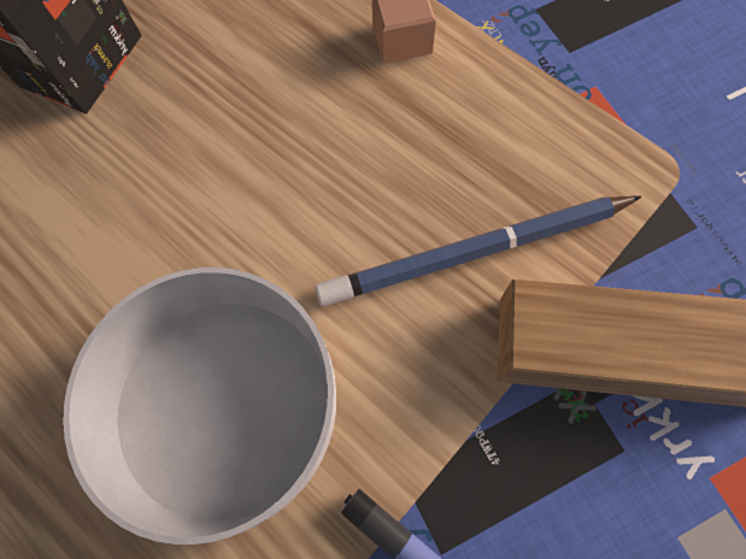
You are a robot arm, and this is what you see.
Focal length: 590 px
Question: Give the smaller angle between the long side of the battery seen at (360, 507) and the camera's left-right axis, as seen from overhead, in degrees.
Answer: around 38°

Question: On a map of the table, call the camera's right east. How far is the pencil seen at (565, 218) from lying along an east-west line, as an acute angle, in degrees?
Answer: around 18°

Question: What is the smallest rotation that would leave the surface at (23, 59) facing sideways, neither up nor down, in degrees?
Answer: around 0°

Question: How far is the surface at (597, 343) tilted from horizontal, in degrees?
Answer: around 0°

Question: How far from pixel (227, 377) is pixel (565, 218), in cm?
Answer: around 15 cm

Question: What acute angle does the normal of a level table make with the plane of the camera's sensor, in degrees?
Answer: around 71°

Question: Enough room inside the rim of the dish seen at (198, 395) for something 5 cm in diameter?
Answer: yes

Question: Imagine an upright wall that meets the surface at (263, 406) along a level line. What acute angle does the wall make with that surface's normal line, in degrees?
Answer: around 0°

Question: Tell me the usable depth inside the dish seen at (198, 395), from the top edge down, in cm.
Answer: around 3 cm

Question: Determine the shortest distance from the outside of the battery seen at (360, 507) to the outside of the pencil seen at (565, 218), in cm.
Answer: around 7 cm

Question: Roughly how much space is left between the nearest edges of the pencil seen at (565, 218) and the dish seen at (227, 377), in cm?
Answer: around 1 cm

